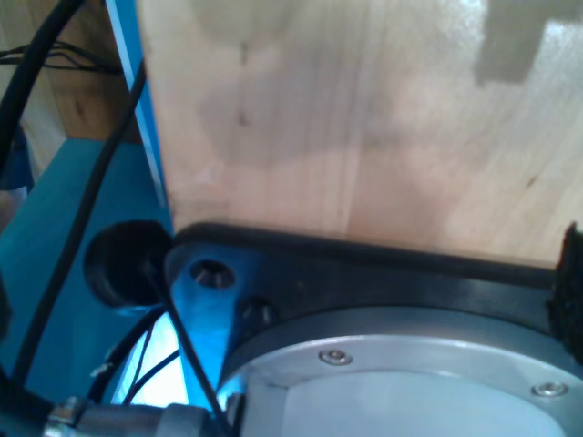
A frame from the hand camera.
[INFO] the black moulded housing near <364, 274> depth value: 0.132m
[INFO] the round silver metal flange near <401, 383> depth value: 0.136m
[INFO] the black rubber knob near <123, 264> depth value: 0.146m
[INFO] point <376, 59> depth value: 0.098m
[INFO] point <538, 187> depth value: 0.114m
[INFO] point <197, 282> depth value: 0.144m
